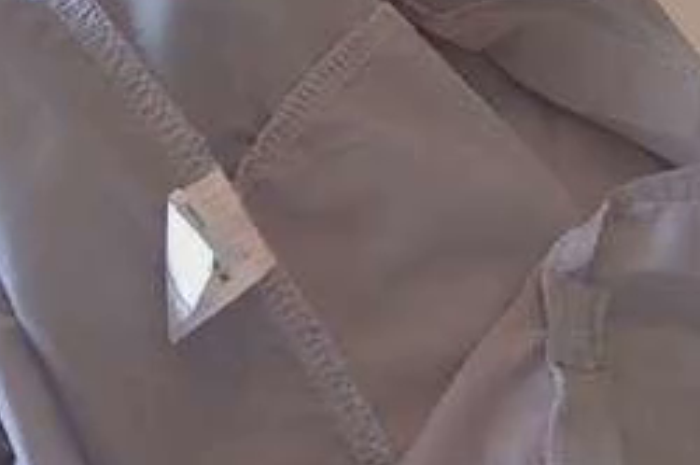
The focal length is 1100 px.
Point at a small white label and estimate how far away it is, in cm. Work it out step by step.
Location: (217, 253)
Edge pixels: (168, 206), (226, 306)
Apparent size = sqrt((226 - 168)^2 + (306 - 206)^2) = 116 px
Physical size ≈ 2.5 cm
Distance from the camera = focal length * physical size / apparent size = 1100 * 2.5 / 116 = 23.7 cm
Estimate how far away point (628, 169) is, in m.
0.361
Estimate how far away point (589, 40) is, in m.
0.353
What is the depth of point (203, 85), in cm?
26.1
